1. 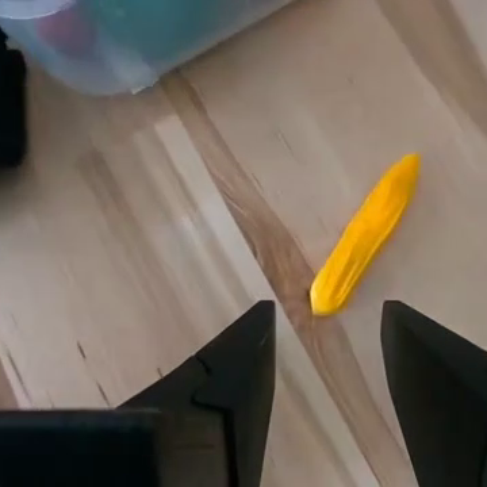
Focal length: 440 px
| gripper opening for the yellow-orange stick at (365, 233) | 1.4 centimetres |
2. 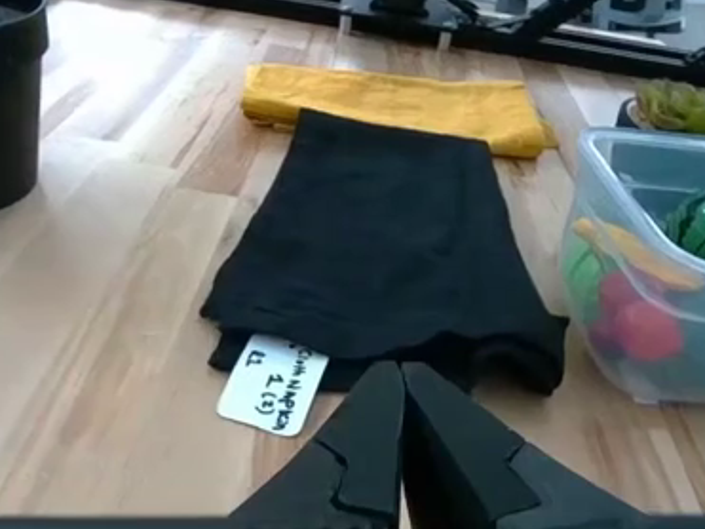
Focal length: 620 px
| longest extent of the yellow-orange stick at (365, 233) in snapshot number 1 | 6.9 centimetres |
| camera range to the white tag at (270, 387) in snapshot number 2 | 25.4 centimetres |
